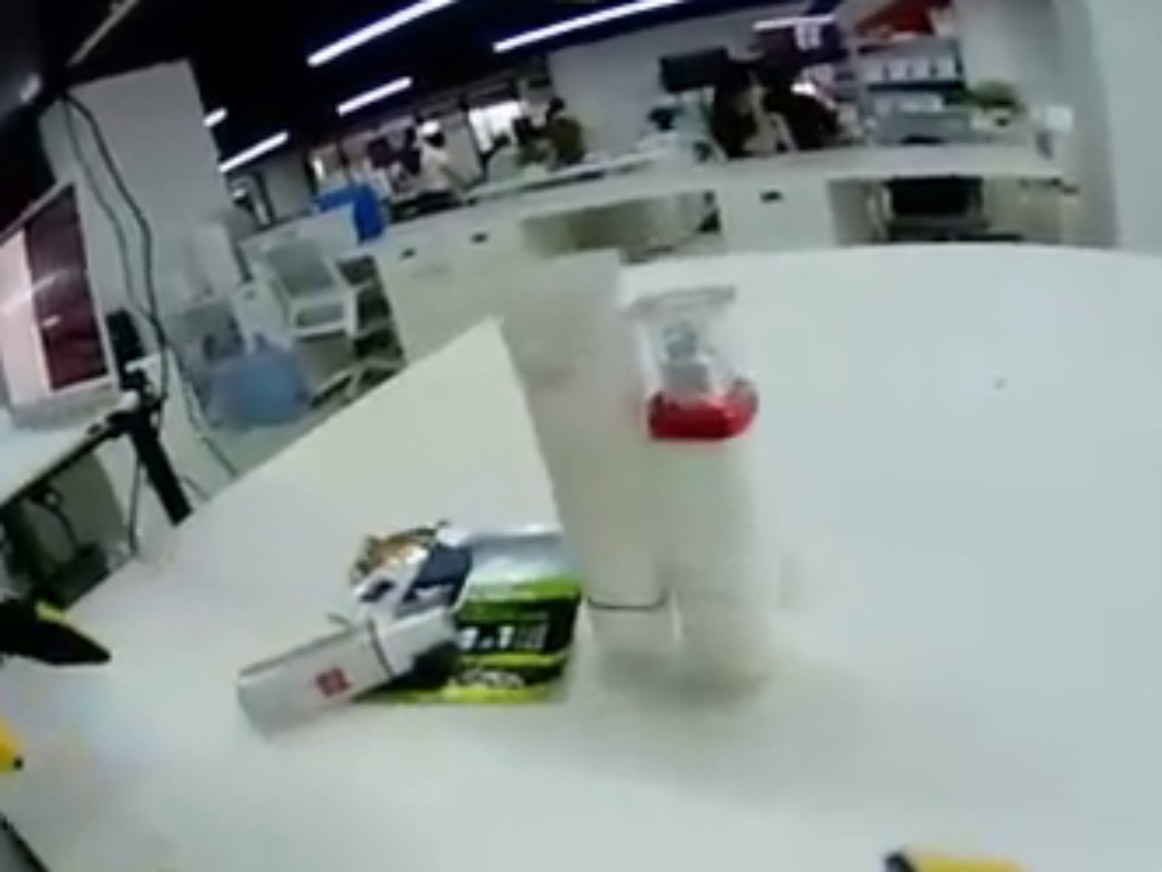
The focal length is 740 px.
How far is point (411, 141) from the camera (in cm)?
495.0
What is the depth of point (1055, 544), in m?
0.32
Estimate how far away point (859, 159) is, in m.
2.30
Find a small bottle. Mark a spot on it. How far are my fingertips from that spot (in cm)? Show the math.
Where the fingertips would meet: at (590, 844), depth ≈ 12.8 cm
Small bottle: at (701, 411), depth ≈ 25.2 cm
Ahead = object depth - fingertip depth = 25.2 - 12.8 = 12.4 cm
Right of the fingertips ≈ 5.0 cm
Down from the fingertips ≈ -10.3 cm
Distance = √(ahead² + right² + down²) = √(12.4² + 5.0² + (-10.3)²) = 16.9 cm
